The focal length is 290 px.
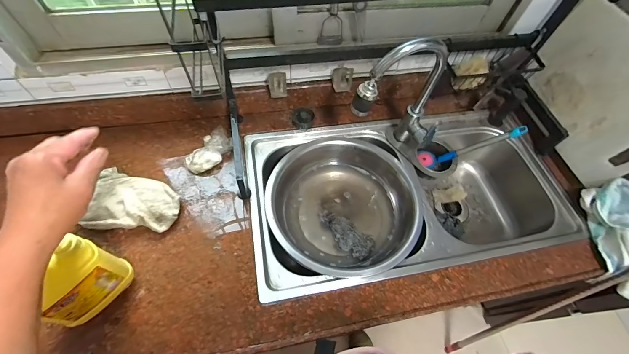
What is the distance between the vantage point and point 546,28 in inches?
29.00

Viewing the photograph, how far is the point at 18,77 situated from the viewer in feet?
2.034

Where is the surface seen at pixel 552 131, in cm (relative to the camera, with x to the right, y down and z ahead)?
(64.0, -12.2, 77.6)

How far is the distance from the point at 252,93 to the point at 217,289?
0.477m

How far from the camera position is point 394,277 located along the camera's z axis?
0.613 metres

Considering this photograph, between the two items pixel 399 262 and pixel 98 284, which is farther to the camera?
pixel 399 262

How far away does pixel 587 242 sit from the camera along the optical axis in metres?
0.684

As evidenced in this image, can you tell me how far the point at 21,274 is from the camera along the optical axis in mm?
254

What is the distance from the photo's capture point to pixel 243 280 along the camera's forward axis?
587 mm

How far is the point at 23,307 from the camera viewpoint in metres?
0.253

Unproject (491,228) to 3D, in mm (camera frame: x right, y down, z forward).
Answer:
(543, 157, 886)

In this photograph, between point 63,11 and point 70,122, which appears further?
point 70,122

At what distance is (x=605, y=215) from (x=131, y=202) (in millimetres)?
1060

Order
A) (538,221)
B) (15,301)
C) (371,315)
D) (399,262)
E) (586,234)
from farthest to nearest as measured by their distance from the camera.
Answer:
1. (538,221)
2. (586,234)
3. (399,262)
4. (371,315)
5. (15,301)

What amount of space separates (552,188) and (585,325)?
3.131ft

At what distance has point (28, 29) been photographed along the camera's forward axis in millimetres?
585

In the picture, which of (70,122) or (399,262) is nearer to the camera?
(399,262)

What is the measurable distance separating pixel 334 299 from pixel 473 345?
3.290 ft

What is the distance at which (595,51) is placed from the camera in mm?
684

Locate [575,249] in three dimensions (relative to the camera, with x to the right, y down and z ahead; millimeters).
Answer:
(613, 170, 679)

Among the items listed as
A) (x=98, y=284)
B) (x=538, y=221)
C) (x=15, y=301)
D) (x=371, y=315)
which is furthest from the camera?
(x=538, y=221)

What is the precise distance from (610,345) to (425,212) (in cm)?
125.9

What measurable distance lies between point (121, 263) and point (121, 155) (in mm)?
315
